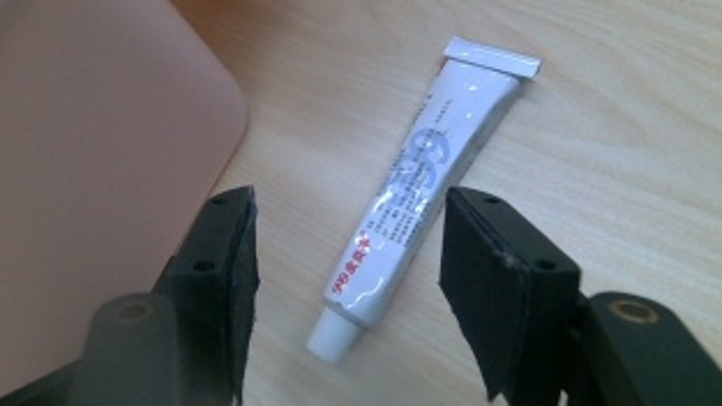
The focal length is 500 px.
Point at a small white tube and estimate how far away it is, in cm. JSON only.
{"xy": [418, 201], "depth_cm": 17.4}
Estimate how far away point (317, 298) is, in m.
0.192
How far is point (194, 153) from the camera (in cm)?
18.4
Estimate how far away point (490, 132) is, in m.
0.184
